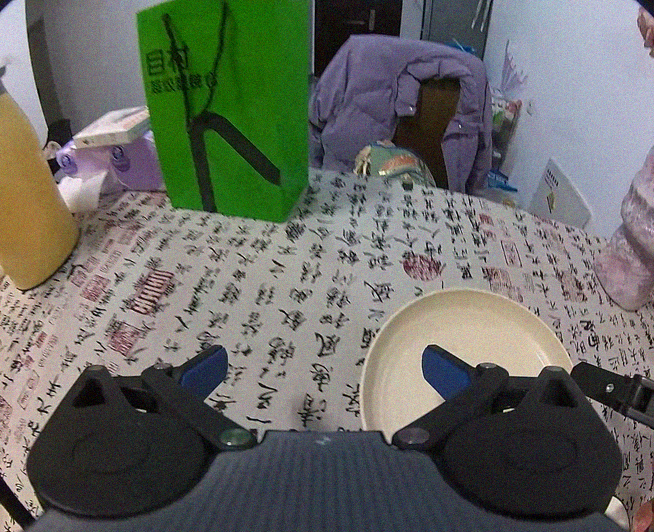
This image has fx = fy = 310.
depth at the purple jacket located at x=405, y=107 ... 30.9 inches.
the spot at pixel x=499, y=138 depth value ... 58.0 inches.
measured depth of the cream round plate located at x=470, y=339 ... 9.9 inches.
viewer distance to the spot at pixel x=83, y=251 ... 12.3 inches.
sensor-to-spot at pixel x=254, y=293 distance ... 11.1 inches.
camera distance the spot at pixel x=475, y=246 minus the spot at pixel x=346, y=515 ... 11.7 inches.
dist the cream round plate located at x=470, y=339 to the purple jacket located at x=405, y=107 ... 30.3 inches.
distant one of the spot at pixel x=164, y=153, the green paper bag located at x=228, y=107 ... The spot at pixel x=164, y=153.
